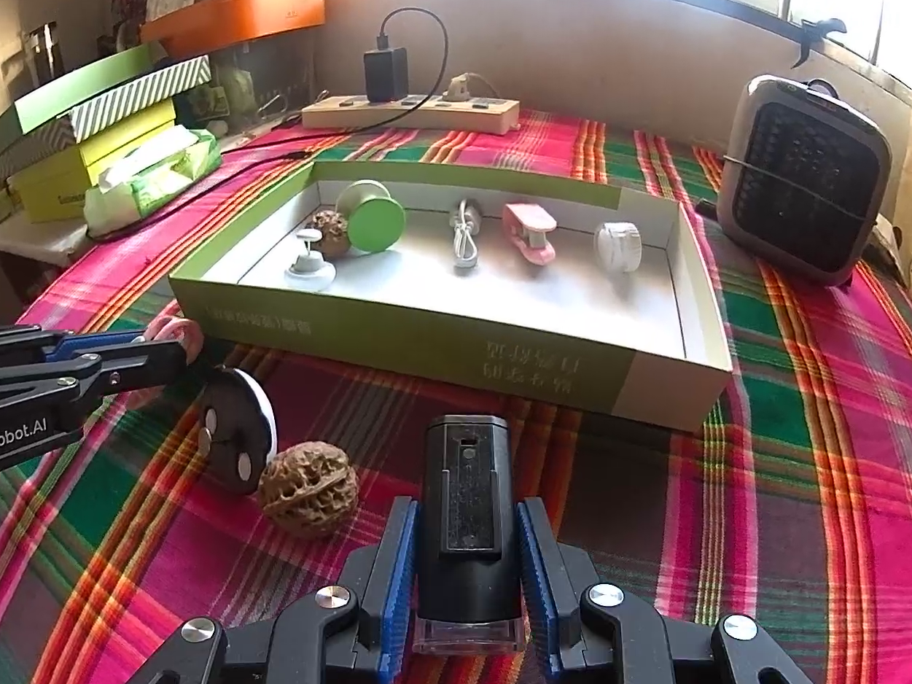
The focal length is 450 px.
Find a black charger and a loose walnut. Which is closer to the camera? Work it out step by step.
Black charger: at (386, 74), depth ≈ 40.6 cm
Loose walnut: at (310, 498), depth ≈ 12.1 cm
Depths: 12.1 < 40.6
Closer: loose walnut
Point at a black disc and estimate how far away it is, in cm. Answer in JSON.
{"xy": [238, 431], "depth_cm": 13.8}
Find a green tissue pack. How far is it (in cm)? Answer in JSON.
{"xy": [152, 181], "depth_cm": 29.2}
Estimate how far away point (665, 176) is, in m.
0.355
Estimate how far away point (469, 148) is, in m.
0.360
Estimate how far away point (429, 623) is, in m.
0.097
